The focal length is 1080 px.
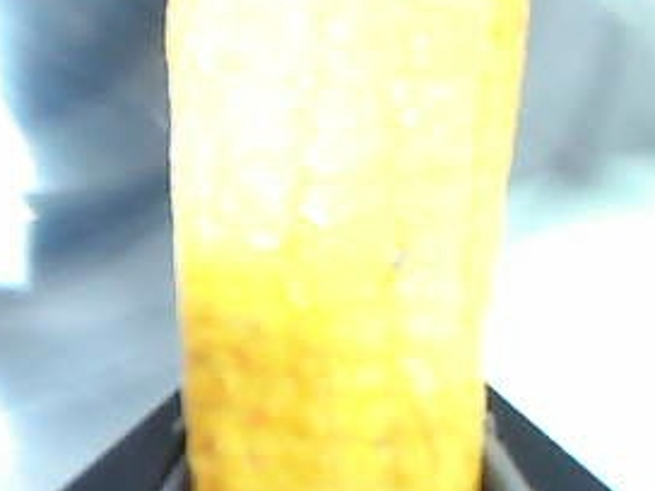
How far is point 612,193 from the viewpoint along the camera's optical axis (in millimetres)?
284

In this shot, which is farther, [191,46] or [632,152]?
[632,152]

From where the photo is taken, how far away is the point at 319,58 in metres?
0.099

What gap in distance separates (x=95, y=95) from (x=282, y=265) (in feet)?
0.643

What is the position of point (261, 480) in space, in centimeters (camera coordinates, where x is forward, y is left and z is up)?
(10.2, 0.6, -2.2)

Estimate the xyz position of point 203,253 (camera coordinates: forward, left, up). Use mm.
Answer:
(104, 12, -1)

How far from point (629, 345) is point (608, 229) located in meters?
0.037

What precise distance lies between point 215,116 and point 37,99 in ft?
0.627

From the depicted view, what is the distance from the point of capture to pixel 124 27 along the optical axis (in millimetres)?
278

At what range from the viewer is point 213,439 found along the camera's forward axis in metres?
0.105

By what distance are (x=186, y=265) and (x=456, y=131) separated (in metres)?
0.029

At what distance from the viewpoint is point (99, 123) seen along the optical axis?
0.938ft

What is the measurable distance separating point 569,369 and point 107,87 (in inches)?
5.85

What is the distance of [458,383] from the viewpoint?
0.104 m

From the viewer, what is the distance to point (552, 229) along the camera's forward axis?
0.289m

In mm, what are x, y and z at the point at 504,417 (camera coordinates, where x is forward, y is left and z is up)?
(121, -20, -19)

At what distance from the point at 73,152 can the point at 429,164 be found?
0.667ft

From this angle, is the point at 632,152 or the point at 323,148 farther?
the point at 632,152

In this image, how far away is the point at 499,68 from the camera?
10.5 centimetres

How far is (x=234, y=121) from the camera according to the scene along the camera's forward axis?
0.101 metres
